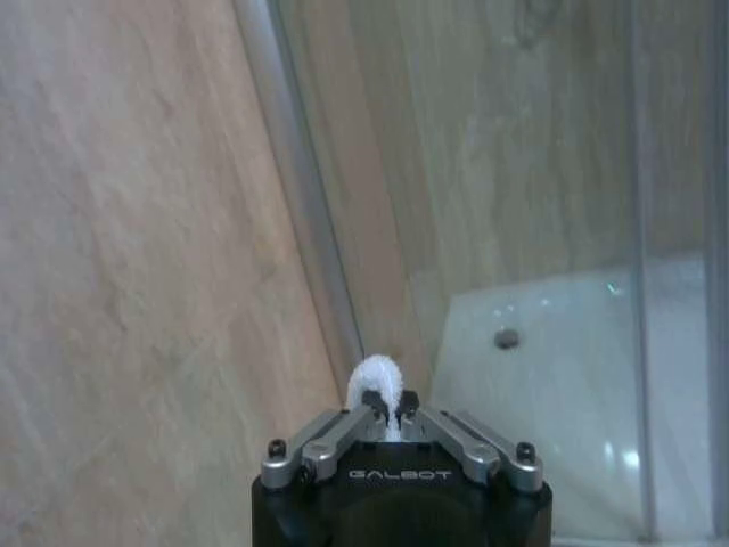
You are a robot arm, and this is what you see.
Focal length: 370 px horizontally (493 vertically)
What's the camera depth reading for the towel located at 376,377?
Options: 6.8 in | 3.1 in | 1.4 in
6.8 in

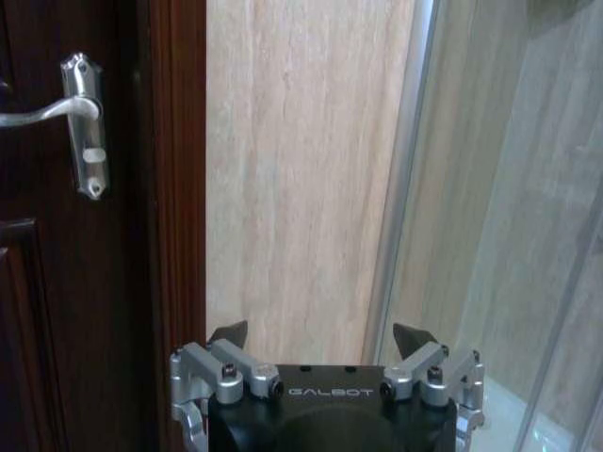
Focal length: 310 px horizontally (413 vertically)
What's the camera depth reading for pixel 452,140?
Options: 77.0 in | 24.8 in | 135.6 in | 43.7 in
24.8 in

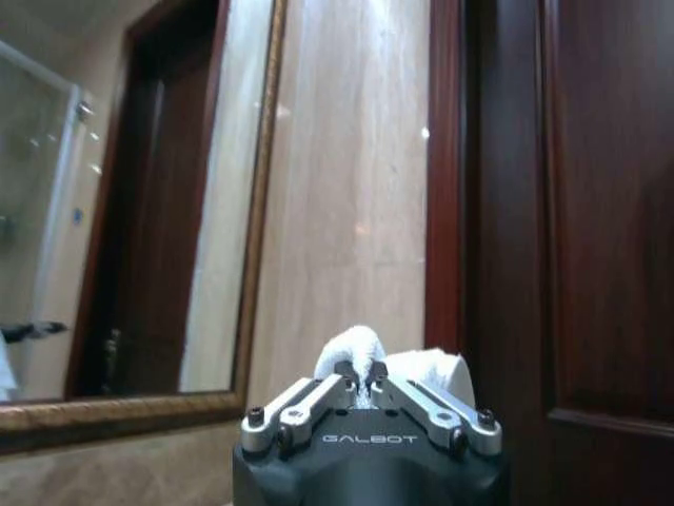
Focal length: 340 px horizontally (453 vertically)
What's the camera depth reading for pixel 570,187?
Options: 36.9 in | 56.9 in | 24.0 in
24.0 in

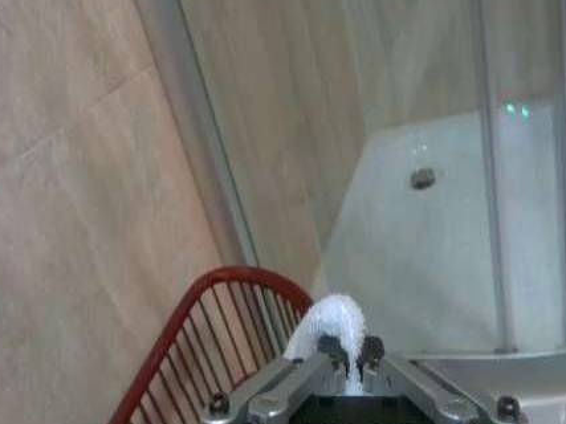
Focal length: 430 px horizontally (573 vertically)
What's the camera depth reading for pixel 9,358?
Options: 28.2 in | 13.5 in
13.5 in

